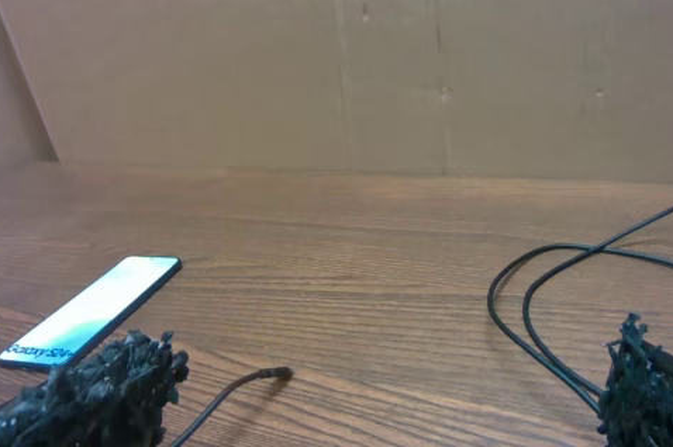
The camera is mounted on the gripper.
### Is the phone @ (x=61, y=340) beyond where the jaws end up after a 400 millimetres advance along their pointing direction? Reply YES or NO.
NO

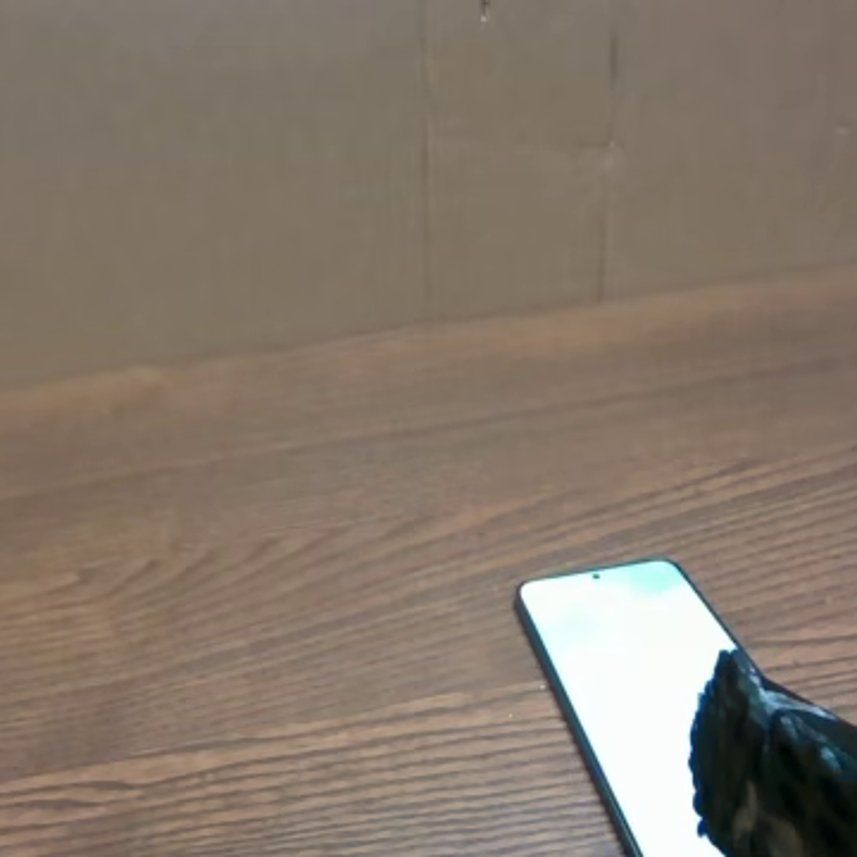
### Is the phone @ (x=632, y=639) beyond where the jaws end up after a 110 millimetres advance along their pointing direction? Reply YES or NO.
YES

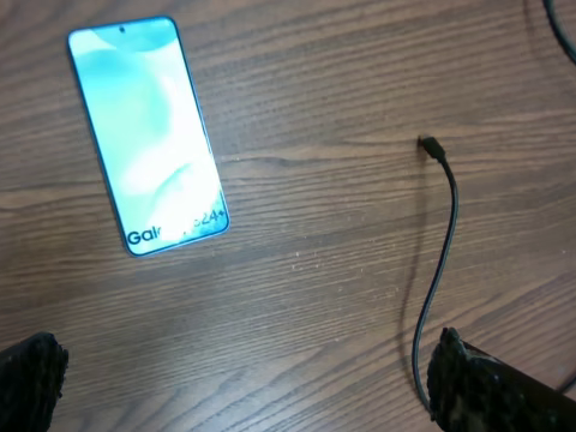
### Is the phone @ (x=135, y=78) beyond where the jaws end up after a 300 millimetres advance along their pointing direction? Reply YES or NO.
NO

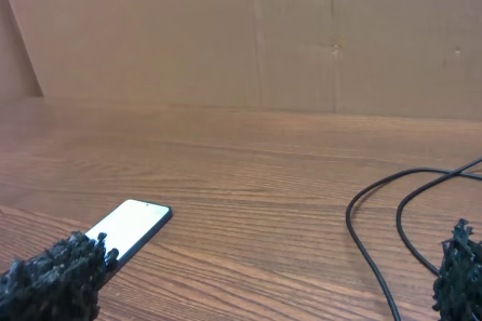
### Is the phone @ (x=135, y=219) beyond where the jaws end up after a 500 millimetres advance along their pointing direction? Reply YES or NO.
NO

